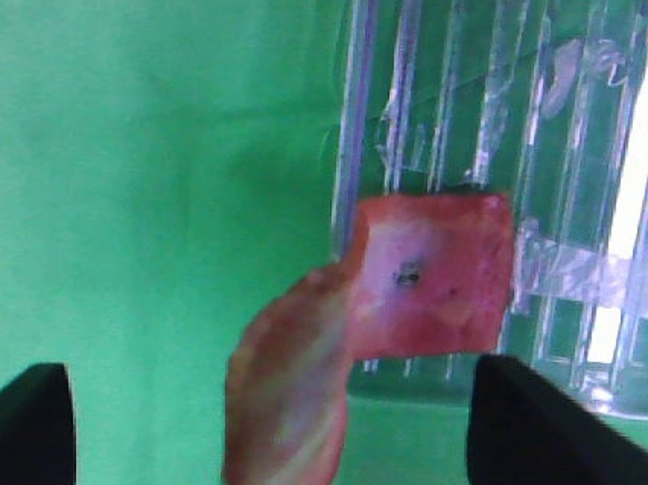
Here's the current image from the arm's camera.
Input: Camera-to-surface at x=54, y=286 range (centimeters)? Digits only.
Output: 19.6
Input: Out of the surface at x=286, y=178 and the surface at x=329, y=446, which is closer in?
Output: surface at x=329, y=446
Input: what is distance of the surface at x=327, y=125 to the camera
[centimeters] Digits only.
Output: 19.0
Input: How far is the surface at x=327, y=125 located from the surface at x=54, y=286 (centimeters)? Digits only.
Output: 8.4
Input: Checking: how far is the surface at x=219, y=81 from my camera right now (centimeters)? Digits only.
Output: 18.5
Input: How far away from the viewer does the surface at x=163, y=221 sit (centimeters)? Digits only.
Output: 19.4
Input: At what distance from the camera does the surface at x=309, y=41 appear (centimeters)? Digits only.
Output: 18.4
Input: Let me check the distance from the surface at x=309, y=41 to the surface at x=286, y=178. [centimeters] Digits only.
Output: 3.5
